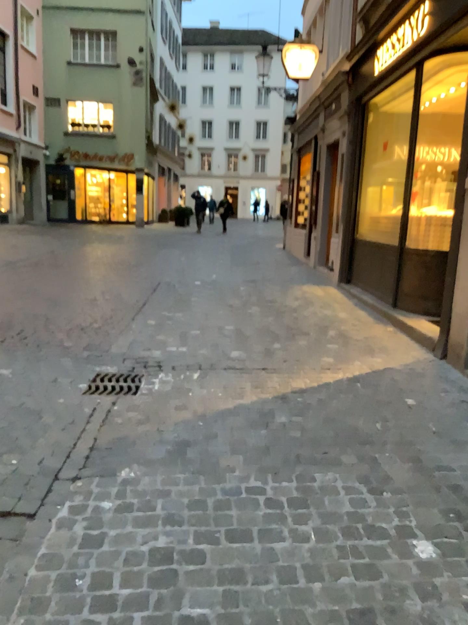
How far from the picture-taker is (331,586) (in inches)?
67.6

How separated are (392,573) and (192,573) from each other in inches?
26.8

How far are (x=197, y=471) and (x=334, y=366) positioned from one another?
1.73 m

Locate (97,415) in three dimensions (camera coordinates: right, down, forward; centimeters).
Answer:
(-77, 62, 296)

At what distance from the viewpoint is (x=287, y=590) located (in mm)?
1691

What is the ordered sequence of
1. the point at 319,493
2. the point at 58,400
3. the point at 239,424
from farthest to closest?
1. the point at 58,400
2. the point at 239,424
3. the point at 319,493

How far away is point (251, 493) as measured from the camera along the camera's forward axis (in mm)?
2217

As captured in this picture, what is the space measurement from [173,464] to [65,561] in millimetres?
725

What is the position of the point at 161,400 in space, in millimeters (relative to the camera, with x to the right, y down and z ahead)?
(-442, 580, 3188)

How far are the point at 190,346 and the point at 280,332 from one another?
890 millimetres

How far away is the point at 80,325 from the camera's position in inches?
186

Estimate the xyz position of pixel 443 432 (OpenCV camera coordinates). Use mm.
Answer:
(1126, 675, 2781)

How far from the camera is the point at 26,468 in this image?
2369 mm

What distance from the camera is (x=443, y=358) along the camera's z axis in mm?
4047

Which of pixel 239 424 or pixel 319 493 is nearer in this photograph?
pixel 319 493

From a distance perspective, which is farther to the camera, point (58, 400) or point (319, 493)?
point (58, 400)

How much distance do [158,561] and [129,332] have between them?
295 cm

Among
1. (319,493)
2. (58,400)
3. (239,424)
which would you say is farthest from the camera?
(58,400)

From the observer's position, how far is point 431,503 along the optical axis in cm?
217

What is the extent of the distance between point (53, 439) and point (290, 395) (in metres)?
1.43

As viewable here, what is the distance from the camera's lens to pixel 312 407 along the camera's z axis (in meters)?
3.11

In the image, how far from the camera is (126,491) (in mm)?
2213
